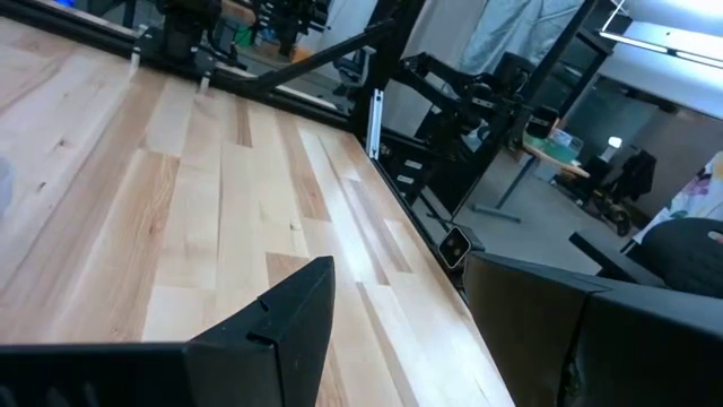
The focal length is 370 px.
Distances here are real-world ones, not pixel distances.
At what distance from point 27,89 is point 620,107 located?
174.47 inches

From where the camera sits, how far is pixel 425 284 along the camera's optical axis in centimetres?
45.5

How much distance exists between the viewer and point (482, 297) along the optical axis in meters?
0.090

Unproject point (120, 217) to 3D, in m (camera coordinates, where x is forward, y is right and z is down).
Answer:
(0.325, -0.219, 0.009)

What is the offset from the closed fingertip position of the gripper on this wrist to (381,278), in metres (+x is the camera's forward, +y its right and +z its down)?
(0.314, 0.009, 0.063)

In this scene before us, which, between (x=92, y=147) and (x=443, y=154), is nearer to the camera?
(x=92, y=147)

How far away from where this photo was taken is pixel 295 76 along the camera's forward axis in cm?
72.8

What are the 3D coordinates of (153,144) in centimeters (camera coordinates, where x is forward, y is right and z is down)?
(46.1, -26.8, -8.0)

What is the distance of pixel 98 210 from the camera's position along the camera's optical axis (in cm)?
32.2

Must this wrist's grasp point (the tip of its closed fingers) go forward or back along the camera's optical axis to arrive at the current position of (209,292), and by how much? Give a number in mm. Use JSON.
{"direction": "forward", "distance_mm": 185}

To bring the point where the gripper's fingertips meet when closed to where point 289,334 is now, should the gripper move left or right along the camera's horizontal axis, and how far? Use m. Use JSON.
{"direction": "left", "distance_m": 0.024}

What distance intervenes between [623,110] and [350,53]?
388.5 cm

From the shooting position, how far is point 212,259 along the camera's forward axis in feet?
1.087

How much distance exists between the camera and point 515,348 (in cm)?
7.6

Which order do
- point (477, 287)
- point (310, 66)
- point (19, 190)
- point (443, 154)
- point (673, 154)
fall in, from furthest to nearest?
point (673, 154), point (443, 154), point (310, 66), point (19, 190), point (477, 287)

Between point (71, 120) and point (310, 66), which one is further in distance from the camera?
point (310, 66)

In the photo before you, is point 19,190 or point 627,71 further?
point 627,71

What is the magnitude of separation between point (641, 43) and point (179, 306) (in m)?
4.719

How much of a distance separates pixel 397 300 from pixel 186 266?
21.4 centimetres

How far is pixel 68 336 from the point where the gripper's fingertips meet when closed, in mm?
223

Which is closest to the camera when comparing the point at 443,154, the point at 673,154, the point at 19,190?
the point at 19,190

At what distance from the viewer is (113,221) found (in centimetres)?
31.8

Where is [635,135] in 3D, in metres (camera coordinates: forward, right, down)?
(3.508, 2.625, -0.698)

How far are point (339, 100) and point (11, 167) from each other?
0.591m

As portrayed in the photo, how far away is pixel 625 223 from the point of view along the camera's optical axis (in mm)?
3431

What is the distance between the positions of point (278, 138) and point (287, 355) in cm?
61.1

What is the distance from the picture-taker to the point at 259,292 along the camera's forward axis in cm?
32.0
